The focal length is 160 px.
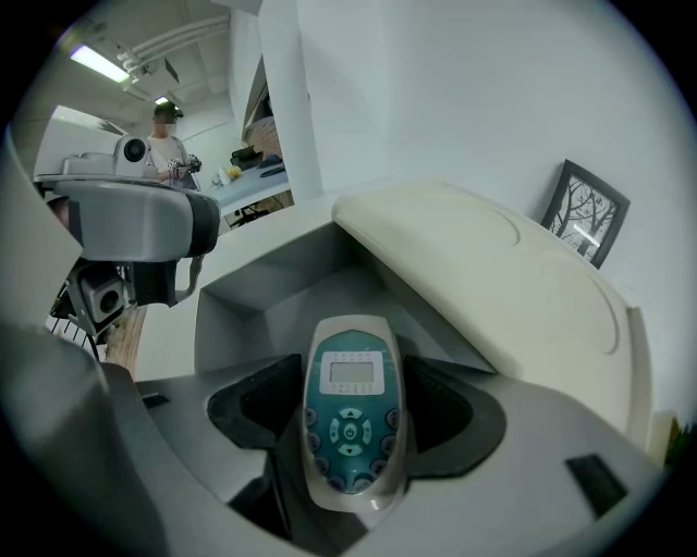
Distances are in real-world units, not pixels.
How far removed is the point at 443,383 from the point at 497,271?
6.6 cm

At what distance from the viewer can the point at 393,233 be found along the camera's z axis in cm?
10.0

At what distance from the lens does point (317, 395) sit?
0.072 meters

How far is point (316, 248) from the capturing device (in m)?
0.144

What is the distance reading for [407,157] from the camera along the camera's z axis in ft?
1.108

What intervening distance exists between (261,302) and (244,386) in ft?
0.360

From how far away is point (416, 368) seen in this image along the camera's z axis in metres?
0.074

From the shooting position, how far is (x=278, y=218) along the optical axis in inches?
12.65

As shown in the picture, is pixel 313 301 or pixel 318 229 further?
pixel 313 301

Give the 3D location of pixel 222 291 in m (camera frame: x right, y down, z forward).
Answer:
(-0.108, 0.012, 0.119)

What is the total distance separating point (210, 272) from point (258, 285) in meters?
0.181

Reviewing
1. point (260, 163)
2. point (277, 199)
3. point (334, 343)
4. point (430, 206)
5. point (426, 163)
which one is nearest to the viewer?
point (334, 343)

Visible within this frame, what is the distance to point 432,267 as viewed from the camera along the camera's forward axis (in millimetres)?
80

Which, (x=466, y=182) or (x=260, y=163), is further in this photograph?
(x=260, y=163)

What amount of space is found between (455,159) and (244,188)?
860 mm

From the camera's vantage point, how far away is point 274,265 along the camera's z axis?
0.437ft

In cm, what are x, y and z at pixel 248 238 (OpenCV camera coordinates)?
(-19.3, -7.3, 28.0)
